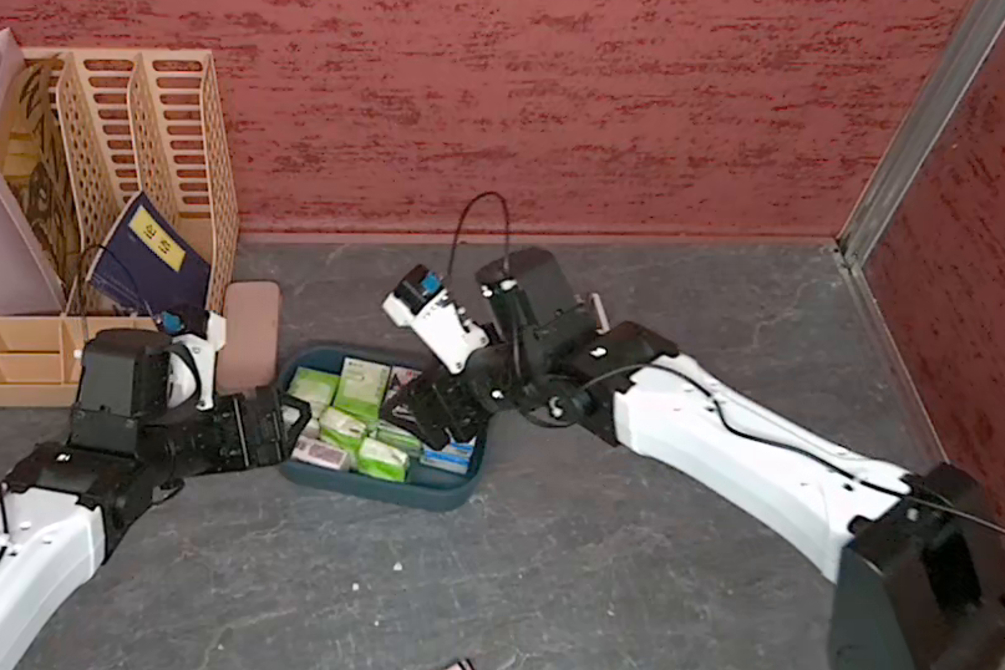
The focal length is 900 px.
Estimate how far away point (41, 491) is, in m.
0.587
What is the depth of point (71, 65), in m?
1.040
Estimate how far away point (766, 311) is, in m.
1.162
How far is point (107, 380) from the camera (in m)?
0.650
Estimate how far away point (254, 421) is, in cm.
76.8
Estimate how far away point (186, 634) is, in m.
0.892
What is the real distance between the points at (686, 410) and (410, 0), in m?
0.606
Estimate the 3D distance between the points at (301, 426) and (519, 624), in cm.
30.9
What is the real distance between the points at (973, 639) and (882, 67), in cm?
78.8
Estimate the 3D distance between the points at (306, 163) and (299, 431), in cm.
48.8
